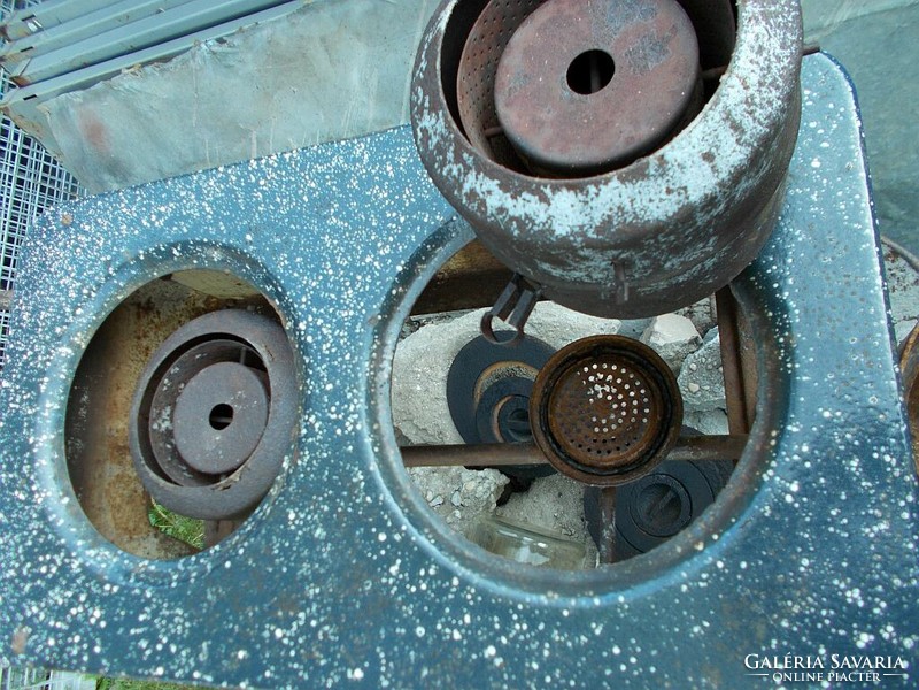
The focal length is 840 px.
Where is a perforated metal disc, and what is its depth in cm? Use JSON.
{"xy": [605, 409], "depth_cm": 45.9}
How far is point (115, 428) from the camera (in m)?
0.53
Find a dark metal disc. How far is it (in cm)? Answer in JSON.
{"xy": [221, 418], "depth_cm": 47.2}
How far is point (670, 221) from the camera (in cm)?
29.1
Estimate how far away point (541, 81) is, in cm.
31.2
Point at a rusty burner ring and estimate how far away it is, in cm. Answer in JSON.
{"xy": [214, 415], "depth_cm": 47.5}
